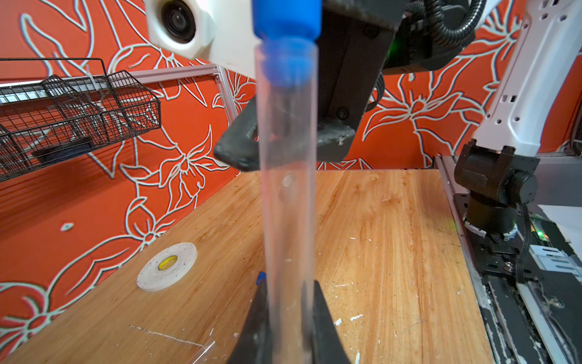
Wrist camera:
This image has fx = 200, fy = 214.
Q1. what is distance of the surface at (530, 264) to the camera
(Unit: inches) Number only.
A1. 11.4

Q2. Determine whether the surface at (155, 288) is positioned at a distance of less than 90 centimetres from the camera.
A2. Yes

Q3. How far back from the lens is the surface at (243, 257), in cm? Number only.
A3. 43.8

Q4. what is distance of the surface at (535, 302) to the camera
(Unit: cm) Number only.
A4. 25.9

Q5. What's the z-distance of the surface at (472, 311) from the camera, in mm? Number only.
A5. 264

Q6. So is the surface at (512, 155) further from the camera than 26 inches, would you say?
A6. No

